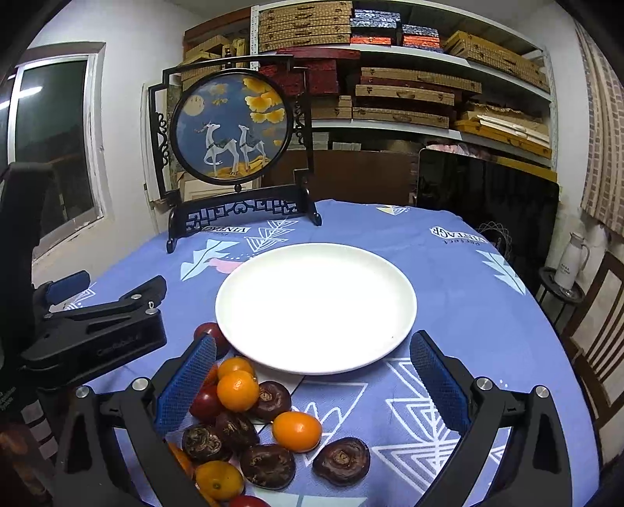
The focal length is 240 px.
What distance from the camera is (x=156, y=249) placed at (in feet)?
1.666

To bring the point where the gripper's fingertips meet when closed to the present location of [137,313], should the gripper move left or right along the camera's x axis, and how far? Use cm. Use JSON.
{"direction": "left", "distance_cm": 9.2}

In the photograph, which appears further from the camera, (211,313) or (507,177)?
(507,177)

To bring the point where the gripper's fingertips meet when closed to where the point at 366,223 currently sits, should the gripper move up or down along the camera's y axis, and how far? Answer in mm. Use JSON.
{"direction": "up", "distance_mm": 143}

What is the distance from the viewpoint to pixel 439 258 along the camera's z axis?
418 mm

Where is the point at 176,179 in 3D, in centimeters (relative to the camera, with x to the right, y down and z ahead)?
(-97.5, -61.1, 142.5)

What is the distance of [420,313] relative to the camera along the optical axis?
299 mm

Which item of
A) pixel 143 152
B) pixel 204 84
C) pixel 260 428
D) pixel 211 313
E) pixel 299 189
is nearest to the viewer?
pixel 260 428

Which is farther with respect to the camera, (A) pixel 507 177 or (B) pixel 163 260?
(A) pixel 507 177

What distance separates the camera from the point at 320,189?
1.288 meters

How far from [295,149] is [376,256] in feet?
3.579

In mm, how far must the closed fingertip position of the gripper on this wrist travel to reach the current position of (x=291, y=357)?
132

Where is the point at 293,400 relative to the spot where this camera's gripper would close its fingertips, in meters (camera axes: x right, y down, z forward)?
(-0.021, 0.092, 0.075)

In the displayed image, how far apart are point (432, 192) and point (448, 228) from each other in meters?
0.649

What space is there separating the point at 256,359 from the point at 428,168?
1.178 meters

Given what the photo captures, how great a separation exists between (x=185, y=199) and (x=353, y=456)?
166.0 centimetres

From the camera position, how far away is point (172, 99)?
1.131m

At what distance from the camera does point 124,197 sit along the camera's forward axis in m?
1.054

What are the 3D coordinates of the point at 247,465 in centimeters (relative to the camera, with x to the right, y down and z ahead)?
(-4.8, 14.4, 12.4)

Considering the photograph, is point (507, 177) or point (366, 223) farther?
point (507, 177)

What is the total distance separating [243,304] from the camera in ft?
1.023

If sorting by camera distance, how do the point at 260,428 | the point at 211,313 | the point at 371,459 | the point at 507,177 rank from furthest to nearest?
1. the point at 507,177
2. the point at 211,313
3. the point at 260,428
4. the point at 371,459

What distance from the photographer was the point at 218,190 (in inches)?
53.43

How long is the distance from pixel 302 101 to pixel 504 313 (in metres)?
0.621

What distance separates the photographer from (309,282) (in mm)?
363

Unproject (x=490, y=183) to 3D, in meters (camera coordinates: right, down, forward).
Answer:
(0.919, -0.429, 0.943)

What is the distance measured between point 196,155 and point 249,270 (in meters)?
0.354
